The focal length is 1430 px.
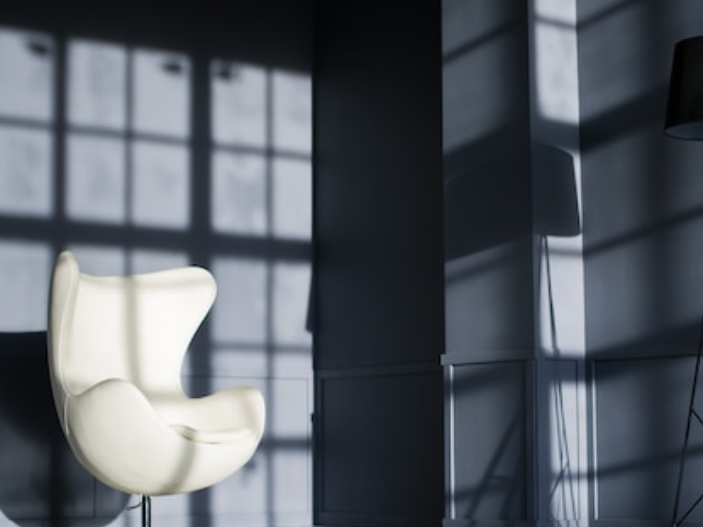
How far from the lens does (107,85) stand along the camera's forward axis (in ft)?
21.5

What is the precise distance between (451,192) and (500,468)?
1178 mm

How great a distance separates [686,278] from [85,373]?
92.9 inches

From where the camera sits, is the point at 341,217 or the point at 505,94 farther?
the point at 341,217

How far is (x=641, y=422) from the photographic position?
553 cm

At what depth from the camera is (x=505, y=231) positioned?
18.9ft

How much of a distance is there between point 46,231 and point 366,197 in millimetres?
1485

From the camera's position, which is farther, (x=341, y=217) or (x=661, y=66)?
(x=341, y=217)

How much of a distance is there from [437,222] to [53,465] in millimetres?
1959

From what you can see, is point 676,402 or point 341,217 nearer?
point 676,402

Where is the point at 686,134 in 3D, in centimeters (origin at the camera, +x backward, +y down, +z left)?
(-504, -46, -119)

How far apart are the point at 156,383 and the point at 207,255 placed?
0.99 metres

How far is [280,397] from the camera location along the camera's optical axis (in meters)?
6.83

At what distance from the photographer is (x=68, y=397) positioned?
17.1 ft

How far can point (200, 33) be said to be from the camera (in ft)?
22.4

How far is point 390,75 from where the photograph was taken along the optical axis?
22.0 ft

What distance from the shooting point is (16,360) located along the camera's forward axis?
6.14m

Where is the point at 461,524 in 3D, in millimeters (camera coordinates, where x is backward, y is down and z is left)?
(-5824, 1064, -449)

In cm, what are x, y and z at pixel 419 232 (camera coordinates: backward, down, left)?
(-646, -14, -31)

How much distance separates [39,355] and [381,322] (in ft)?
5.07

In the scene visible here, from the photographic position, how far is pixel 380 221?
6.71 metres
